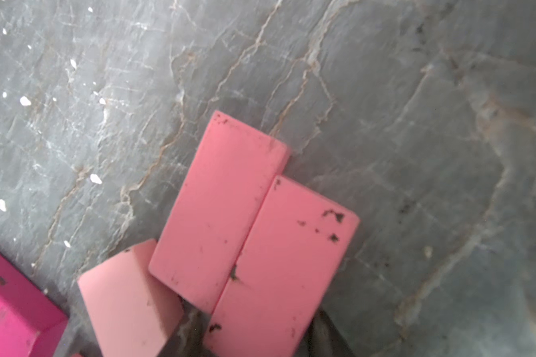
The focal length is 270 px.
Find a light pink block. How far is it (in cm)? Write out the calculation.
Position in the image: (134, 307)
Endpoints: (95, 335), (181, 305)
Span in the image = sqrt((181 - 95)**2 + (335 - 305)**2) = 91 px
True span ~ 3.3 cm
Depth = focal length * true span / span in the image = 270 * 3.3 / 91 = 9.8 cm
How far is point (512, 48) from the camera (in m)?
0.082
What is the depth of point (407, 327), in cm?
8.8
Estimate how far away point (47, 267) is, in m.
0.126
